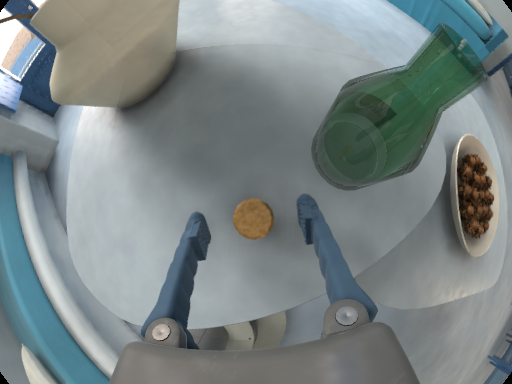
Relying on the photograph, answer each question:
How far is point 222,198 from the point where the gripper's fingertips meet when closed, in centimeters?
5.9

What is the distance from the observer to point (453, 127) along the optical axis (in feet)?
0.885

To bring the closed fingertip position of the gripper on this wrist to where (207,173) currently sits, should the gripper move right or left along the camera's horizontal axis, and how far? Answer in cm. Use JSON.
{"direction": "left", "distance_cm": 5.5}

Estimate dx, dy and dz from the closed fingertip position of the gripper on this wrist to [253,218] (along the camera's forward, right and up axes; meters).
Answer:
(0.001, 0.001, 0.001)

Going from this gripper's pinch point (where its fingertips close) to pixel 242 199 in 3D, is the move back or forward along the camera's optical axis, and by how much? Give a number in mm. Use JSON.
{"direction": "forward", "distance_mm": 42}

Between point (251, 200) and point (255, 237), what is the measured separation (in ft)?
0.116

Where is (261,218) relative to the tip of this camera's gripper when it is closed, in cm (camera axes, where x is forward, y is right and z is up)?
(0.1, 0.9, 0.1)

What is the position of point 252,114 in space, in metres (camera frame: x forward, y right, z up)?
(0.229, -0.005, 0.100)

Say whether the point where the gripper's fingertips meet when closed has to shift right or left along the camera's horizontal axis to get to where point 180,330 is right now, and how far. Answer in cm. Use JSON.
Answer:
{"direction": "left", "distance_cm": 2.8}

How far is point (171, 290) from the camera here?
86 millimetres

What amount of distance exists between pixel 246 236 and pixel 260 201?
3.6 cm

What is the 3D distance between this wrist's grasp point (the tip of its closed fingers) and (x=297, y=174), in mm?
81

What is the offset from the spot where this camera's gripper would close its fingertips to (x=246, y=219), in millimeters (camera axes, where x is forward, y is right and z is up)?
(1, -5, 0)

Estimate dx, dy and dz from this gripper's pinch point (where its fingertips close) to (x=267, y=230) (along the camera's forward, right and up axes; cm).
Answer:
(-0.1, 1.4, -1.0)

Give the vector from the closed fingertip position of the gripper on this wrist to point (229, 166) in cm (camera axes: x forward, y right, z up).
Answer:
(4.8, -2.8, 5.6)

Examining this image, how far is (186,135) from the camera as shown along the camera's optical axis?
0.231 m

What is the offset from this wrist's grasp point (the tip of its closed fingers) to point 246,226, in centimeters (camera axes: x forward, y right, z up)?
(0.0, -0.5, -0.7)

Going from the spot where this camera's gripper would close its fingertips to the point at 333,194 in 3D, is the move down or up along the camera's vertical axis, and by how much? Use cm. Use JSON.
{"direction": "up", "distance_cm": 2.3}

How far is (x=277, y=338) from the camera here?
563mm

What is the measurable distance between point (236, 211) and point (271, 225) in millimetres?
36
